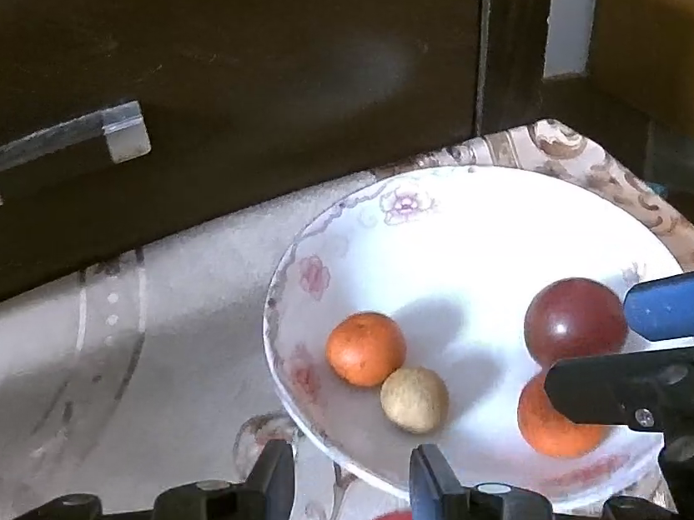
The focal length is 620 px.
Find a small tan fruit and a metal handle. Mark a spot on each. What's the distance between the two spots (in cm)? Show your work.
Small tan fruit: pixel (414, 399), depth ≈ 21.3 cm
Metal handle: pixel (54, 156), depth ≈ 22.6 cm
Offset across the image ≈ 17.0 cm
Depth offset = 22.6 − 21.3 = 1.3 cm
Total distance = √(offset across the image² + depth offset²) = √(17.0² + 1.3²) = 17.0 cm
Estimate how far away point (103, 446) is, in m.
0.235
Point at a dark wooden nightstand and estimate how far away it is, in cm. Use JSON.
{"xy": [179, 10], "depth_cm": 22.6}
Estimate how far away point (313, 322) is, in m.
0.250
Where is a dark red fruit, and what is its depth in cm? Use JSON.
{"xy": [575, 318], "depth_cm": 21.2}
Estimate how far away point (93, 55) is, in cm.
22.2
